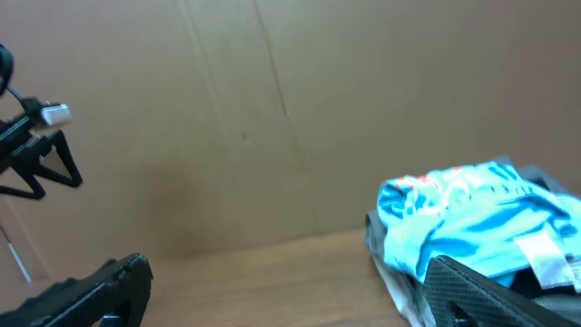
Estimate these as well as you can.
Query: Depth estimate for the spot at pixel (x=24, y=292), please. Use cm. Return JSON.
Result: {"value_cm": 80.0}
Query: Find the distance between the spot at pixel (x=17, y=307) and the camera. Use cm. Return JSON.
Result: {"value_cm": 72.6}
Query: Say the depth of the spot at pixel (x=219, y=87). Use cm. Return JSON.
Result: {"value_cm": 61.1}
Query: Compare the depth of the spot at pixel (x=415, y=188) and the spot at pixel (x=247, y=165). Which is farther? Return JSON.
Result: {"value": "spot at pixel (x=247, y=165)"}
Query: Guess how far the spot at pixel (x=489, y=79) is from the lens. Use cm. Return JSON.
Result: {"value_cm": 53.2}
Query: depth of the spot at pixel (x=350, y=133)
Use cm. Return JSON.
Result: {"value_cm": 59.8}
